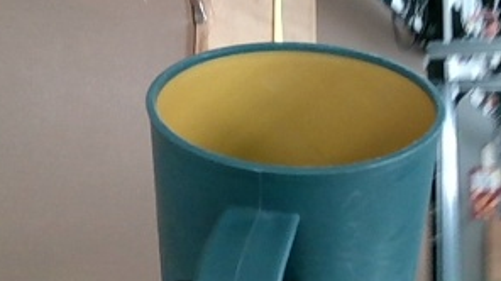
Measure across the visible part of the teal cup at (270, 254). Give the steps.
Physical size ≈ 7.1 cm
Edge pixels: (160, 263), (422, 242)
Size in the image = √((422 - 160)² + (263 - 242)²) = 263 px
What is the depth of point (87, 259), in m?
0.507
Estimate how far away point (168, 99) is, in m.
0.184
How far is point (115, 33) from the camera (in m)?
0.555
